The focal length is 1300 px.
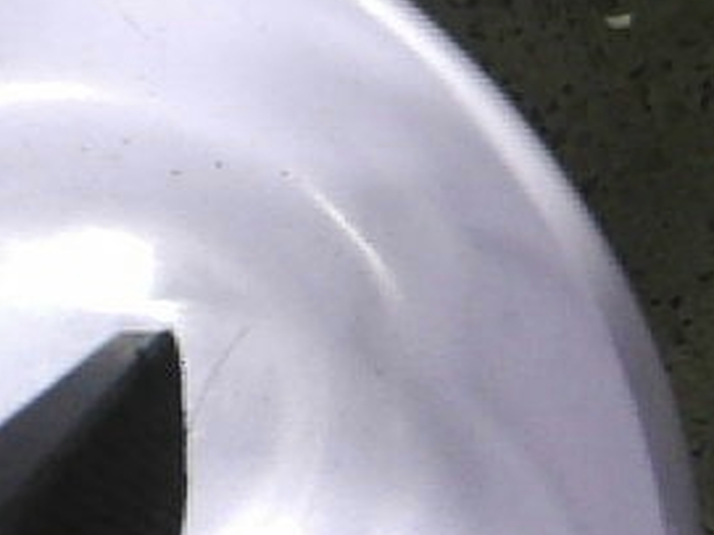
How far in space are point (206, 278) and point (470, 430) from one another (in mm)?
36

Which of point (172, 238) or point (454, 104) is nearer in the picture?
point (454, 104)

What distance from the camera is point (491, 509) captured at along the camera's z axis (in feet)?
0.457

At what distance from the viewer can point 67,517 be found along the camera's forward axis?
9.8cm

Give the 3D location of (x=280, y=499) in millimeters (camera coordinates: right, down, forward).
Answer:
(-9, 27, 161)

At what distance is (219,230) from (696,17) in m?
0.061

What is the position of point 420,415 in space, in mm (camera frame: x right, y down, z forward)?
(7, 16, 149)

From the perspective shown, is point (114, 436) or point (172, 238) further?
point (172, 238)

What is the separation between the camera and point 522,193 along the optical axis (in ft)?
0.331

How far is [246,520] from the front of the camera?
0.535ft

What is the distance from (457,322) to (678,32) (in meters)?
0.045

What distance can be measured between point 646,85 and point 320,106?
0.145 feet

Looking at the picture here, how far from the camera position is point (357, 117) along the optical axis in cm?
12.6

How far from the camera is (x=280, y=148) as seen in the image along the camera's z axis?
14.2 centimetres

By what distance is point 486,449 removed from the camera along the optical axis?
139 millimetres

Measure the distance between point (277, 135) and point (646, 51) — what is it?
0.045 meters

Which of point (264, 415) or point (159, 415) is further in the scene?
point (264, 415)

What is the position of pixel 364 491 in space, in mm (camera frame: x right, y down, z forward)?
(1, 26, 156)

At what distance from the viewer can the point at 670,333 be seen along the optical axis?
0.159 metres

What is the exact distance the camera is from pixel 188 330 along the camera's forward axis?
0.519 ft
